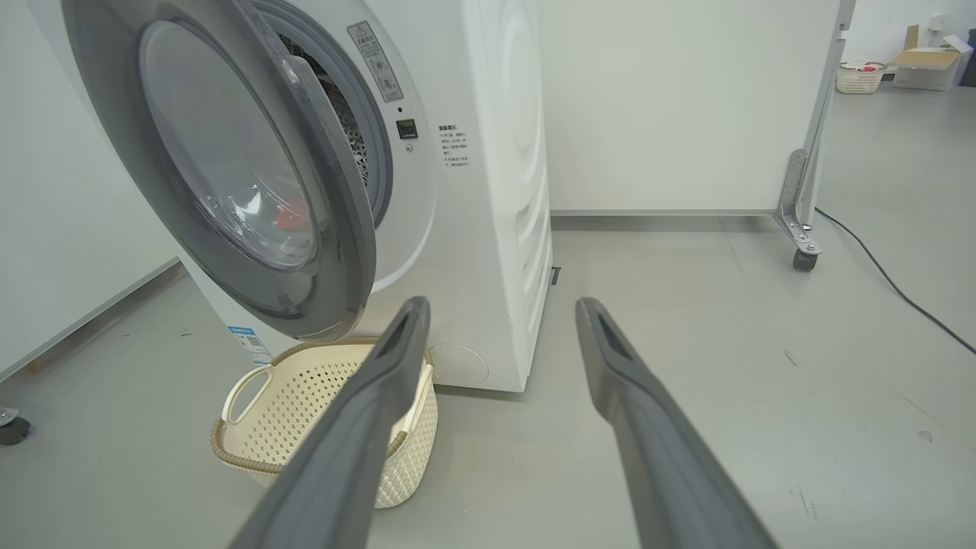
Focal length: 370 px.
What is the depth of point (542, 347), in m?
0.76
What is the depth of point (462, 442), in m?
0.61
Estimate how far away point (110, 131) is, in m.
0.48
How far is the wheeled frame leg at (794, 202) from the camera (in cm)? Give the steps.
Actual size ≈ 26.3 cm
Edge pixels: (789, 162), (803, 270)
Size in the image = √((803 − 789)² + (270 − 162)²) = 109 px
Depth = focal length × actual size / size in the image = 370 × 26.3 / 109 = 89.3 cm
